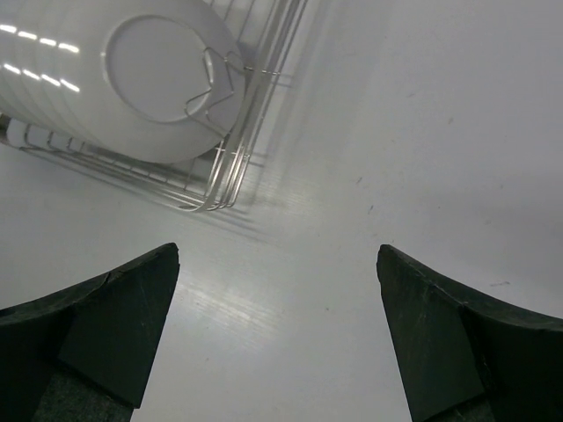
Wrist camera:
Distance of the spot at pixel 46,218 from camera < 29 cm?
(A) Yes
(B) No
B
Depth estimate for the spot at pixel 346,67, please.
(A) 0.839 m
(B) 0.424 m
B
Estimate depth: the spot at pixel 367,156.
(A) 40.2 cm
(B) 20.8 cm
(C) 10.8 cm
A
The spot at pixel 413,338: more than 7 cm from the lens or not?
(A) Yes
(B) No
A
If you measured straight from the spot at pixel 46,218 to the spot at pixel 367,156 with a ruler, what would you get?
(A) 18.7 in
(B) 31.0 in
A
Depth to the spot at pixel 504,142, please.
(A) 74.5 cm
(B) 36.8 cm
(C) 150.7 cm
B
